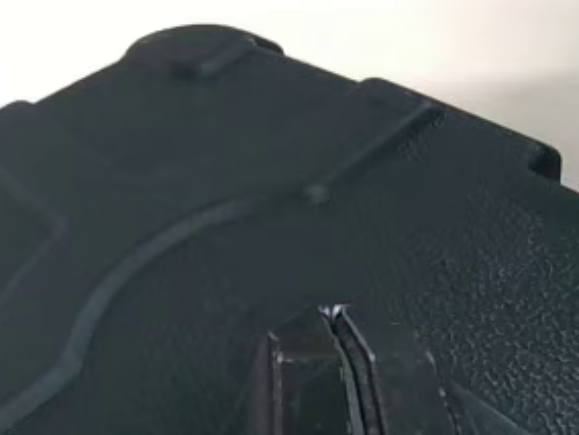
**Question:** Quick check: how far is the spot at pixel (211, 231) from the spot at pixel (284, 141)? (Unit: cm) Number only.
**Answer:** 2.8

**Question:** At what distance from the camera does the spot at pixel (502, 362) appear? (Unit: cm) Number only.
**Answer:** 10.8

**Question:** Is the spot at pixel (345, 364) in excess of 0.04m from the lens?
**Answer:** yes

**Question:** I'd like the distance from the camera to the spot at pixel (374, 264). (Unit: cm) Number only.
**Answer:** 12.5

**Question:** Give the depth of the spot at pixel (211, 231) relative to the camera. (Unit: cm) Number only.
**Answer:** 13.3

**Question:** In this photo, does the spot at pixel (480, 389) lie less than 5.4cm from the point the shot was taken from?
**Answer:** no

